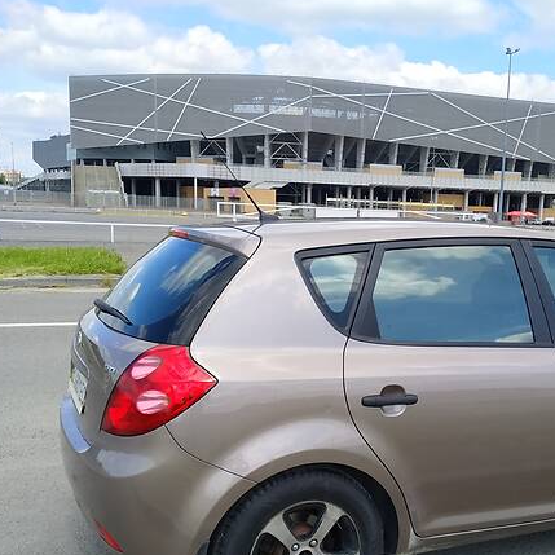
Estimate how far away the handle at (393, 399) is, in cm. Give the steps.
Edge pixels: (361, 402), (417, 397)
Actual span ≈ 19.8 cm
Apparent span = √((417 − 361)² + (402 − 397)²) = 56 px
Focal length ≈ 720 px
Distance from the camera = focal length × actual span / apparent span = 720 × 19.8 / 56 = 254.6 cm
